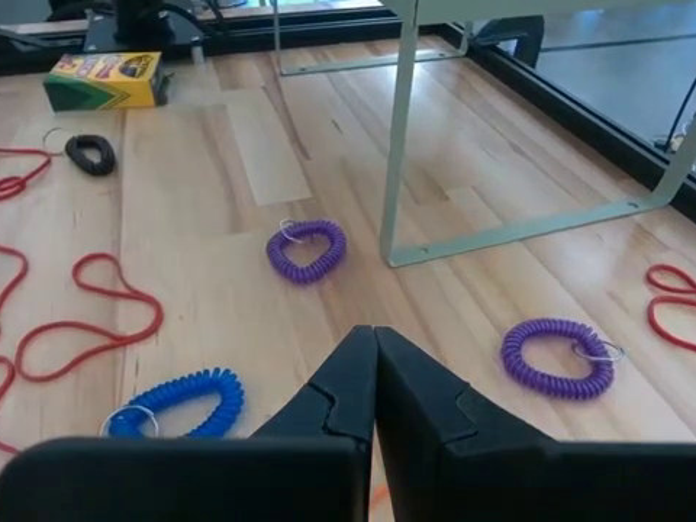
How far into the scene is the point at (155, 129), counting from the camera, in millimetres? 414 mm
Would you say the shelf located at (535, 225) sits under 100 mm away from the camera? no
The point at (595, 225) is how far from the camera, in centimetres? 33.3 cm
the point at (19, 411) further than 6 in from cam yes
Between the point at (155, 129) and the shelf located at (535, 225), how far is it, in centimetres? 32.7 cm
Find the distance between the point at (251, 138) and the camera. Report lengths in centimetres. 40.9 cm
